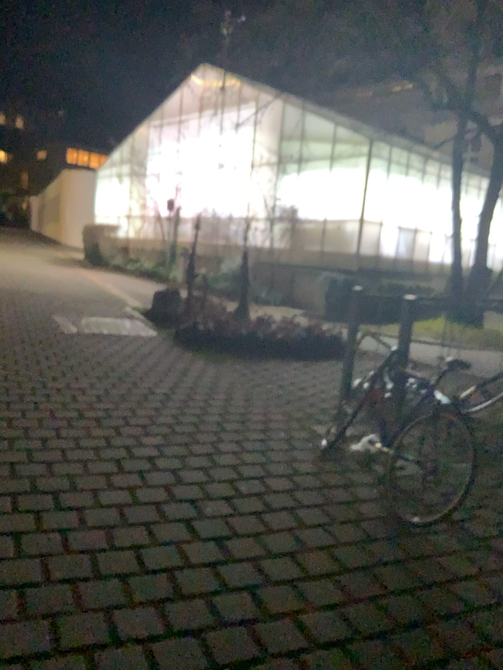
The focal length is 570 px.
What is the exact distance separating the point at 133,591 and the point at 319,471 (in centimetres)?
170

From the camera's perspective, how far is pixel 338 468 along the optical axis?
3.75 m

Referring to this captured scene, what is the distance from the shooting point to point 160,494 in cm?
308

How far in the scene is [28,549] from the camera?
7.99 ft

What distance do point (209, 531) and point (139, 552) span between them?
15.4 inches

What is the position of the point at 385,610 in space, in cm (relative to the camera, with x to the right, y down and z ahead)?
(56, 117, 235)

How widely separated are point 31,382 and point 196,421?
151 centimetres

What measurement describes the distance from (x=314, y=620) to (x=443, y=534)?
1.13m

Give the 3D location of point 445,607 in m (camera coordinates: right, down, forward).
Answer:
(0.83, 1.19, 2.41)

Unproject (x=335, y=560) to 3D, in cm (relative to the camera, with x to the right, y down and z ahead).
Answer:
(40, 110, 266)

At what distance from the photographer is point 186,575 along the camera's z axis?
239 cm

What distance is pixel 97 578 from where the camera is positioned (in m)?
2.30

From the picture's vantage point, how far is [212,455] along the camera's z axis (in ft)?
12.3

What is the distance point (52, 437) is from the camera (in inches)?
145

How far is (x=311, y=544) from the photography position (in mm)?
2775

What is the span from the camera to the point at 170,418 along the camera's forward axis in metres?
4.36
